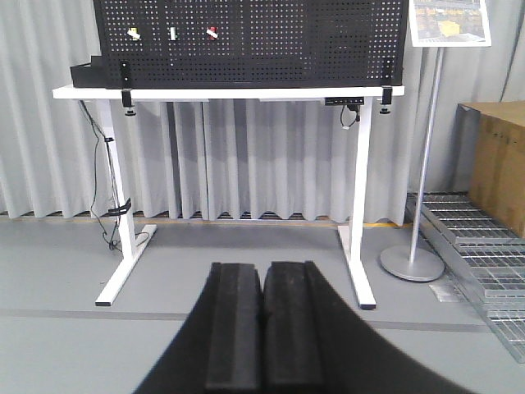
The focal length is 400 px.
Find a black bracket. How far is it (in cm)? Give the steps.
Position in the image: (126, 78)
Endpoints: (124, 61), (129, 115)
Size in pixels = √((129 − 124)² + (115 − 61)²) = 54 px
Actual size ≈ 17.6 cm
Distance from the camera = focal length × actual size / size in pixels = 400 × 17.6 / 54 = 130.4 cm
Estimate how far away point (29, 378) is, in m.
1.26
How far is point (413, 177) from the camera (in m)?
2.22
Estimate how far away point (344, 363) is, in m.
0.07
